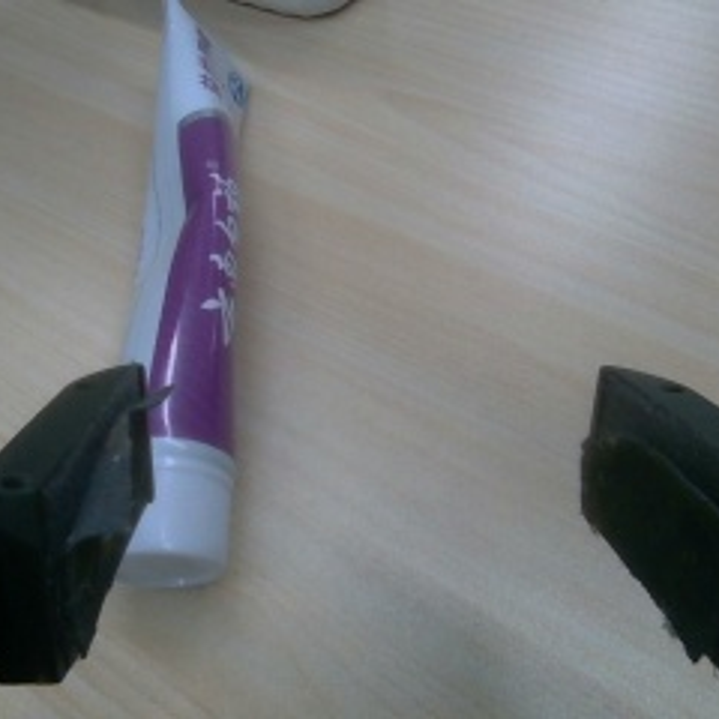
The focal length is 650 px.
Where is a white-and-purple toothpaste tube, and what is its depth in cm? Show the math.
Location: (187, 274)
Endpoints: (138, 292), (233, 296)
Apparent span = sqrt((233 - 138)**2 + (296 - 292)**2) = 95 px
True span ~ 2.4 cm
Depth = focal length * true span / apparent span = 650 * 2.4 / 95 = 16.4 cm
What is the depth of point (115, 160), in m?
0.233
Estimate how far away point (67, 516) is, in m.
0.068
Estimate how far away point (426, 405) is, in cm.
17.2
